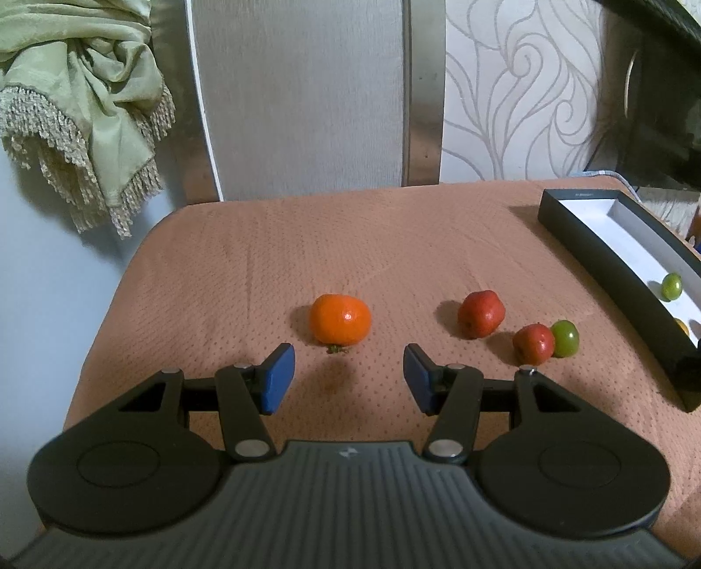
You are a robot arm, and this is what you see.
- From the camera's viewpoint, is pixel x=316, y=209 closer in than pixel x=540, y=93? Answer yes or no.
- Yes
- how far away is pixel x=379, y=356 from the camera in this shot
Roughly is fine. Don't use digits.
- Two hundred nineteen millimetres
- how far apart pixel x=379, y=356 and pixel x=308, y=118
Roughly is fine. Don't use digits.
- Three hundred thirty-five millimetres
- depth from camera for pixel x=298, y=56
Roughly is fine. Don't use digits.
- Three hundred forty-eight millimetres
